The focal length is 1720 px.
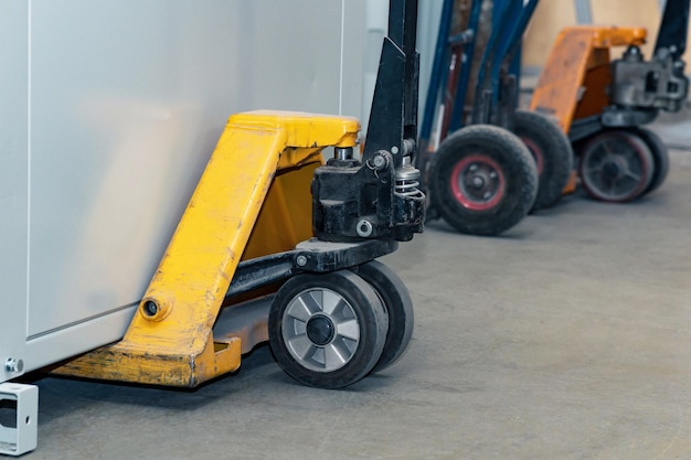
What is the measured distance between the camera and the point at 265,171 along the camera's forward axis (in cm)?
487

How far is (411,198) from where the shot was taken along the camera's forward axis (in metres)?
4.98

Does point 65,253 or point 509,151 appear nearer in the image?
point 65,253

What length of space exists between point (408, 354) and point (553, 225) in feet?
14.6

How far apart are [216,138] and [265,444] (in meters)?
1.23

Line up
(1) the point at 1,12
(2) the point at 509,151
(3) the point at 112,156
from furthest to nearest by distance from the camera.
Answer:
1. (2) the point at 509,151
2. (3) the point at 112,156
3. (1) the point at 1,12

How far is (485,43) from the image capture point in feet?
32.1

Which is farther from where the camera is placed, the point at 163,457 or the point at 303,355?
the point at 303,355

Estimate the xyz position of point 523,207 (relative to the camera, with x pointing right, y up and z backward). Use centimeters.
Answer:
(94, 12, -909)

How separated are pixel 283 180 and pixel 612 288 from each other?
2.30 meters

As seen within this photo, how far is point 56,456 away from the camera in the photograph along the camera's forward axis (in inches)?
163

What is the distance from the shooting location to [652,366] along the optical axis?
18.6 feet

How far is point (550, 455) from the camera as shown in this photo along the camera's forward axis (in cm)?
434

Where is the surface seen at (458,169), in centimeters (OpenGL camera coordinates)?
(61, 33, -930)

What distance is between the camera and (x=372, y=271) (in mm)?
5190

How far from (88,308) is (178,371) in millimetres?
286

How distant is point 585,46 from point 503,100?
47.3 inches

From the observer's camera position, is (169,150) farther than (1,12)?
Yes

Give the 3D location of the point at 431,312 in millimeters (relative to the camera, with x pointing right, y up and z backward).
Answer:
(333, -322, -6699)

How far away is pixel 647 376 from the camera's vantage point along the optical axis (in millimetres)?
5484

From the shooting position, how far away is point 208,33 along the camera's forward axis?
5.04 meters

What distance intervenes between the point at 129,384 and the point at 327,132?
938mm

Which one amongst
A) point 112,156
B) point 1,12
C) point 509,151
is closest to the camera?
point 1,12
